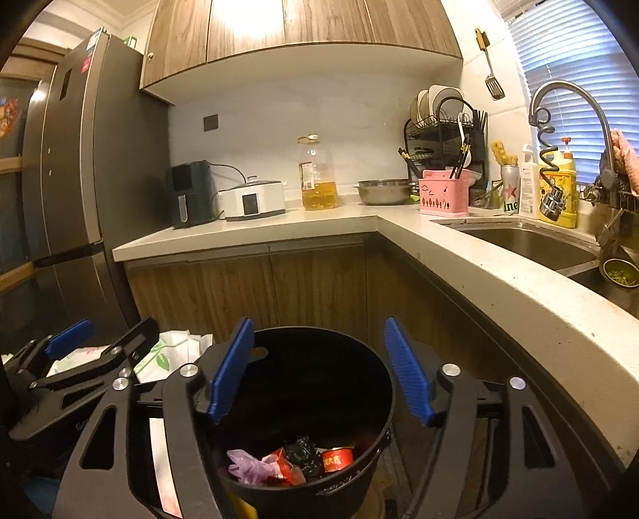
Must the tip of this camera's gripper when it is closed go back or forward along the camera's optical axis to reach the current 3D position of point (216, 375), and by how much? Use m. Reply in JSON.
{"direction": "back", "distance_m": 0.052}

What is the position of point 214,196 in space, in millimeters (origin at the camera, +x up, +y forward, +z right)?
(334, 1164, -533)

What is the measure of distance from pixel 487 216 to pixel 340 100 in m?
0.961

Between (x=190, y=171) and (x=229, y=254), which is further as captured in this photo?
(x=190, y=171)

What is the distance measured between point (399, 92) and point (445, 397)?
147.5 cm

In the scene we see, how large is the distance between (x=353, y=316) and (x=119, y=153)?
3.781ft

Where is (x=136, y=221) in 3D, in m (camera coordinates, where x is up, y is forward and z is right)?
(0.178, 0.869, -0.807)

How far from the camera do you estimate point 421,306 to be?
0.488m

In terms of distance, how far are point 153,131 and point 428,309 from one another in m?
1.406

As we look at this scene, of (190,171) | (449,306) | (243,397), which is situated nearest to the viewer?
(243,397)

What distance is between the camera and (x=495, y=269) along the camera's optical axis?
22.0 centimetres

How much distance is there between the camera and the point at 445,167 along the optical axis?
2.848ft

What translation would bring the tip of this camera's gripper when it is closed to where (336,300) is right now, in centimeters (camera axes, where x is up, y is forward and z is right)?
(-9.0, 67.6, 6.0)

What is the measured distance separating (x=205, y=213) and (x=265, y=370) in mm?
934

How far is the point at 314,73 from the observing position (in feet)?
3.355

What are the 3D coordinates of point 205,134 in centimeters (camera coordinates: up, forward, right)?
(69.8, 112.6, -61.7)

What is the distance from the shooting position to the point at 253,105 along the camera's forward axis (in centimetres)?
109.7

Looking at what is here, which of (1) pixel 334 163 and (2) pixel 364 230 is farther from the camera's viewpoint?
(1) pixel 334 163

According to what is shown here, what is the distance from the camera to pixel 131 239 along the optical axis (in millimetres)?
832

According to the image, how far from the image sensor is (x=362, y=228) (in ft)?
2.354

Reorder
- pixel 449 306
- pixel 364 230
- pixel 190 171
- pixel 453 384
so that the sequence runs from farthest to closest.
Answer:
1. pixel 190 171
2. pixel 364 230
3. pixel 449 306
4. pixel 453 384

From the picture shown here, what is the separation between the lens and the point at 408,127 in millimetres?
1131

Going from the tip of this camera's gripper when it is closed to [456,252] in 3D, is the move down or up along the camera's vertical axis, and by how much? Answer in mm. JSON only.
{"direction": "up", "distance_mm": 48}

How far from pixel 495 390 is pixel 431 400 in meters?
0.030

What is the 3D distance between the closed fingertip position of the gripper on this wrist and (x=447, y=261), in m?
0.256

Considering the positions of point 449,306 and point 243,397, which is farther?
point 449,306

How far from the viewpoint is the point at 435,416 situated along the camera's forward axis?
0.061 meters
